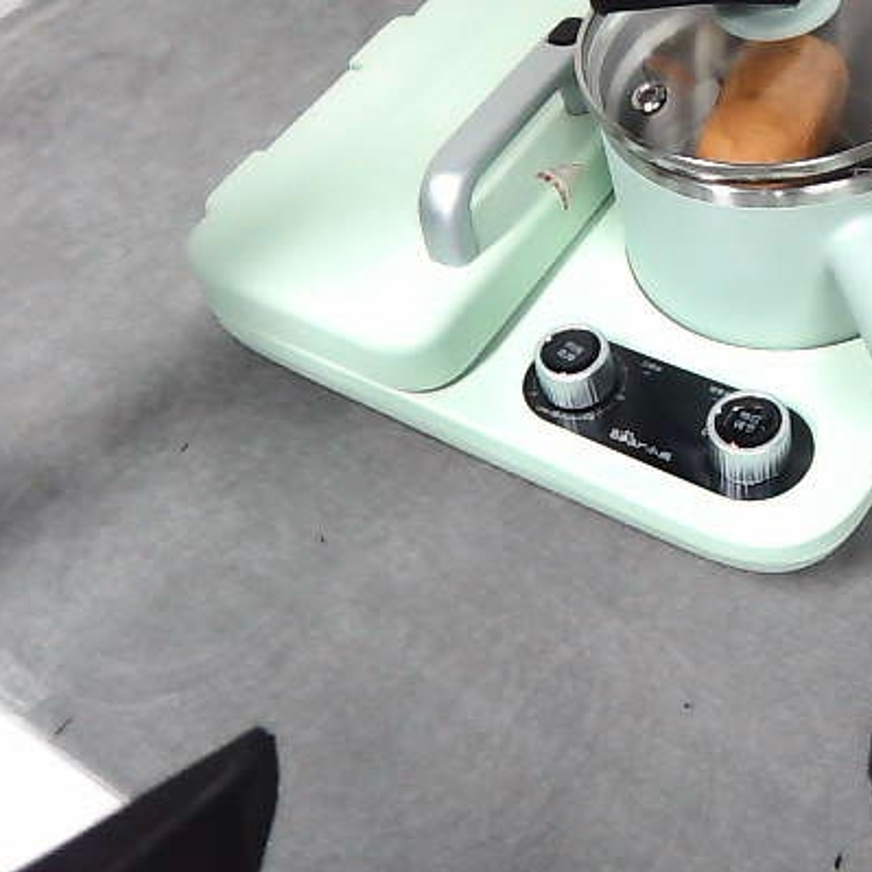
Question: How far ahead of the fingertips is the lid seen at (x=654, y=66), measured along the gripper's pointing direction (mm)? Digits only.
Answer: 338

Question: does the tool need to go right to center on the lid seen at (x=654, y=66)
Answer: yes

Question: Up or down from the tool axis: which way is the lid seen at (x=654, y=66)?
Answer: up

